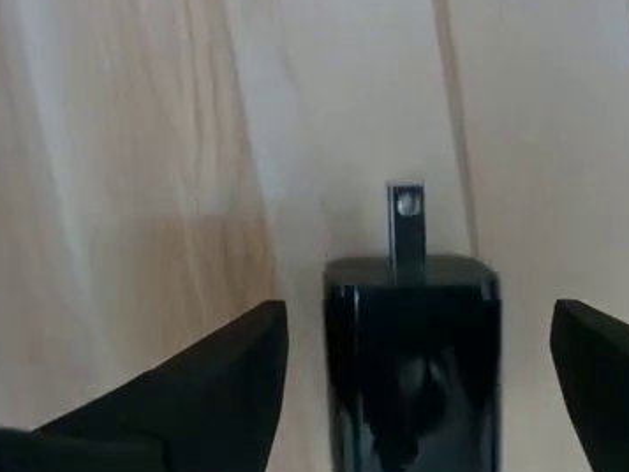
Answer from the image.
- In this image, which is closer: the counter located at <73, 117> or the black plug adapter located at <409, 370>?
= black plug adapter
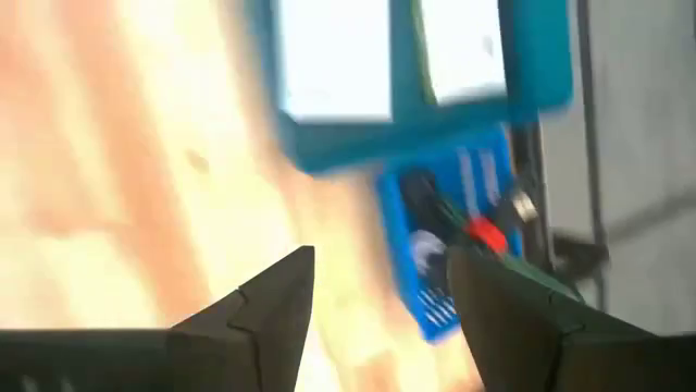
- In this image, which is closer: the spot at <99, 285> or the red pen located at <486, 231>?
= spot at <99, 285>
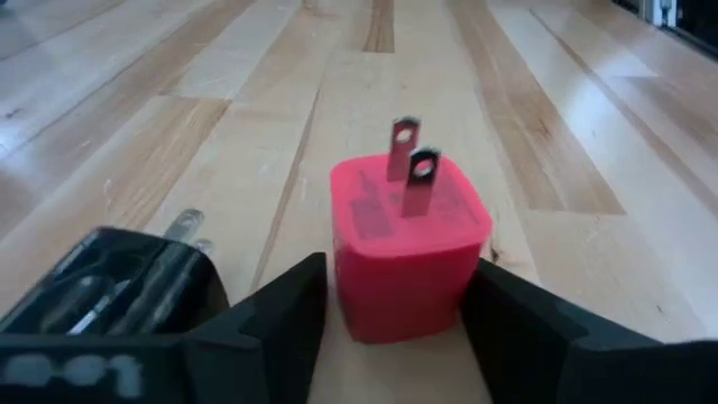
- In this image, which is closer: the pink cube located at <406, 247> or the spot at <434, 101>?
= pink cube located at <406, 247>
